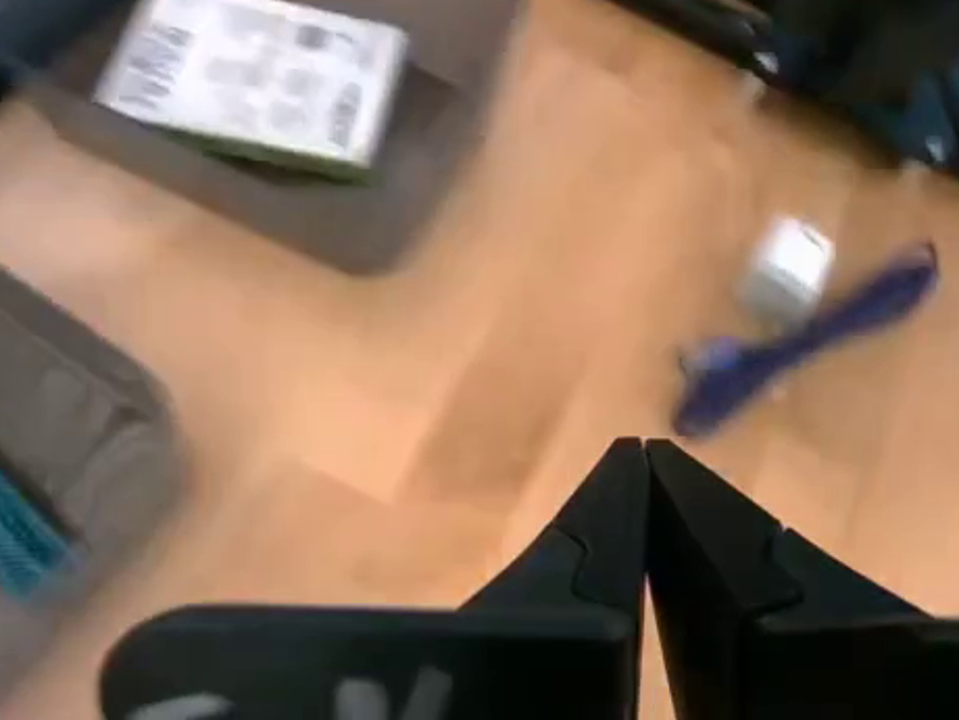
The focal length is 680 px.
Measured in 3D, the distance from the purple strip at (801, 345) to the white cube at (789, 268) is 3.8 centimeters.
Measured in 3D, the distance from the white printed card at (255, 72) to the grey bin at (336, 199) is 6.8 centimeters.
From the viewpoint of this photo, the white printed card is 30.2 centimeters away.
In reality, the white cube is 3.7 centimeters wide.
